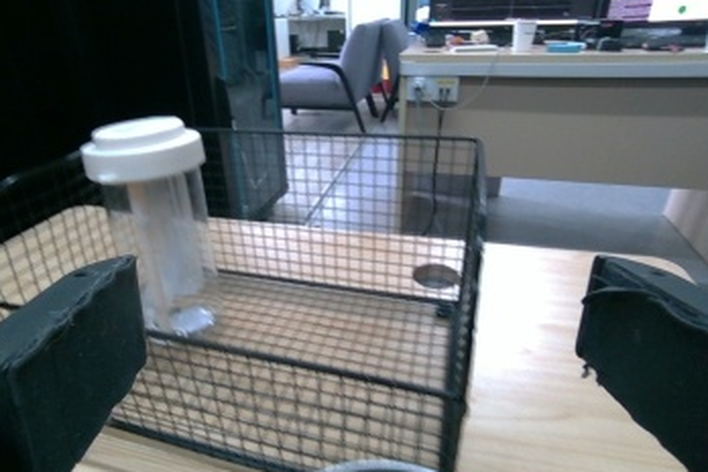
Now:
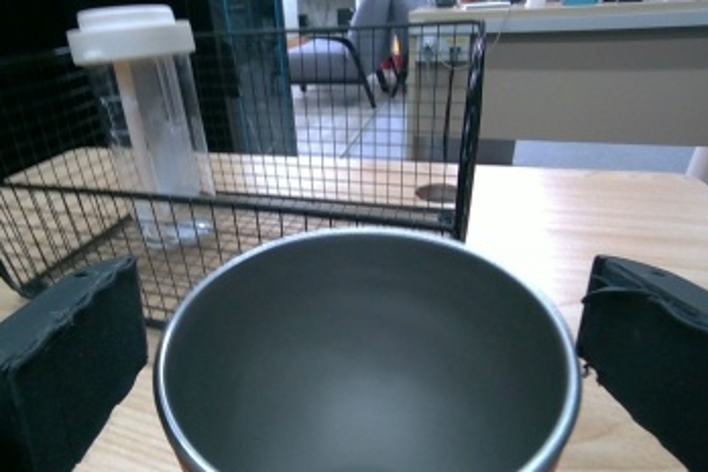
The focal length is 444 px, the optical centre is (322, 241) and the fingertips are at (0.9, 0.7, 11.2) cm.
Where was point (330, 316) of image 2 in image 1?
out of view
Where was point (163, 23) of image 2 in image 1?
[177, 143]
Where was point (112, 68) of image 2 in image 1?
[126, 186]
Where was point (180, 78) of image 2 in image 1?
[189, 187]
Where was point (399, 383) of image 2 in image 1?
out of view
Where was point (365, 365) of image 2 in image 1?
out of view
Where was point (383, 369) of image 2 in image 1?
out of view
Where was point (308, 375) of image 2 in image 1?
out of view
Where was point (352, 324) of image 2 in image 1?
out of view
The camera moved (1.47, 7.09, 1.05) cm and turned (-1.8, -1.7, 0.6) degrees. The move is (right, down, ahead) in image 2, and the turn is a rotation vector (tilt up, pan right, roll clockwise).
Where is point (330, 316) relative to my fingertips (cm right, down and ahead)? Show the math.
Same point in image 1: out of view, so can't triangulate
Estimated depth: about 15.4 cm
Right of the camera = (x - centre x) * depth / focal length = (330 - 322) * 15.4 / 444 = 0.3 cm
Down from the camera = (y - centre y) * depth / focal length = (316 - 241) * 15.4 / 444 = 2.6 cm
Offset = (right, down, depth) - fingertips = (0.3, 2.6, 15.4) - (0.9, 0.7, 11.2) = (-0.6, 1.9, 4.2) cm
Would the fingertips close on that exact spot? no
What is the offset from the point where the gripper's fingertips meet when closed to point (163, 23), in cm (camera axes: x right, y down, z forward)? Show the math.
Same point in image 1: (177, 143)
Lens distortion: small
Corrected for the turn = (177, 143) rotated by (1.8, 1.7, -0.6) degrees = (189, 131)
Shift in y = 131 - 23 = 108 px
Pixels from centre = 131 - 241 = -110 px
Depth = (focal length * move down - pixels from centre * move ahead) / shift = (444 * 7.09 - (-110) * 1.05) / 108 = (3147.96 - (-115.5)) / 108 = 3263.46 / 108 = 30.2 cm
Right of the camera: about -10.9 cm
Down from the camera: about -15.1 cm
Offset = (right, down, depth) - fingertips = (-10.9, -15.1, 30.2) - (0.9, 0.7, 11.2) = (-11.8, -15.8, 19.0) cm
Would the fingertips close on that exact spot? no
